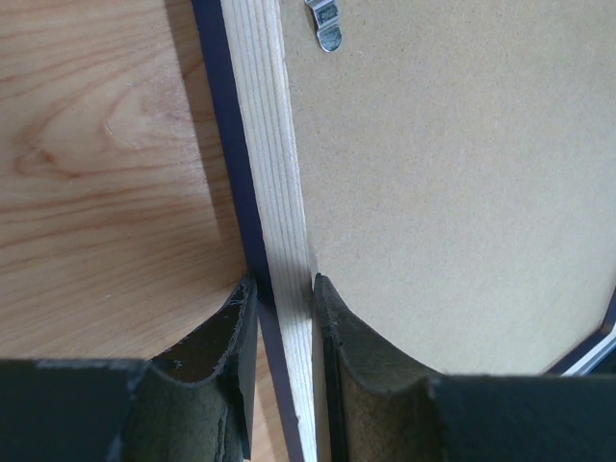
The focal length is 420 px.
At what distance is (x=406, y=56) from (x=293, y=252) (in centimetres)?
8.0

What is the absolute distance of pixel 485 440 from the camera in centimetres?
3.1

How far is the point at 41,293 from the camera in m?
0.11

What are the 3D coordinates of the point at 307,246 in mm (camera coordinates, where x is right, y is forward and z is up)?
(0, 148, -6)

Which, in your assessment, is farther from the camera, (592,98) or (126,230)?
(592,98)

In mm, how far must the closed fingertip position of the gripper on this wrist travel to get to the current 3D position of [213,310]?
28

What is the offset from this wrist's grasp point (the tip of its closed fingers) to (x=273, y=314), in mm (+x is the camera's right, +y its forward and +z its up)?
(-5, 2, -11)

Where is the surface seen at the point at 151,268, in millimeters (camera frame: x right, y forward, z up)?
(-49, 128, -12)

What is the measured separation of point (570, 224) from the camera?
0.28 meters

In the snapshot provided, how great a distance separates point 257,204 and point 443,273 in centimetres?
12.4

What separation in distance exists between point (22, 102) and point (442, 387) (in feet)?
0.35

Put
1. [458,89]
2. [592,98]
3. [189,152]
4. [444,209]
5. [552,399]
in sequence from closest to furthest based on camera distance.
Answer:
[552,399] < [189,152] < [458,89] < [444,209] < [592,98]

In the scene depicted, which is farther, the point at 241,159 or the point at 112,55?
the point at 241,159

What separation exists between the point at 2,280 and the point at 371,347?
9.6 cm

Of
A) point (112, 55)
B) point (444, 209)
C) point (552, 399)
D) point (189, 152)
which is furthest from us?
point (444, 209)

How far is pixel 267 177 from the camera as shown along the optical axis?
128 mm

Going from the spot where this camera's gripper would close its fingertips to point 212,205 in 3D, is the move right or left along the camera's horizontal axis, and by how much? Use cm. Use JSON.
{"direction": "left", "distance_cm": 2.3}

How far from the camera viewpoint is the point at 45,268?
11.0 centimetres

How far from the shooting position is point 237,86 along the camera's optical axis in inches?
4.48

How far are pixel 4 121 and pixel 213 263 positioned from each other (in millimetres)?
71

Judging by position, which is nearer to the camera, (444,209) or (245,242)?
(245,242)

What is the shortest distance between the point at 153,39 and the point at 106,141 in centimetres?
2.9

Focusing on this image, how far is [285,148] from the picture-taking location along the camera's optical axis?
129mm

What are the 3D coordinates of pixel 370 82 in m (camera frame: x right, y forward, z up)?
(0.021, 0.144, 0.051)

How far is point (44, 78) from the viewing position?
0.310 feet

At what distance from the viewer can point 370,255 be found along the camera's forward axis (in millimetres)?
177

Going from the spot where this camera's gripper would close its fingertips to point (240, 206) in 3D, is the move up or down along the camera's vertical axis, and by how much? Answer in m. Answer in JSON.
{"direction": "up", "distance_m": 0.027}
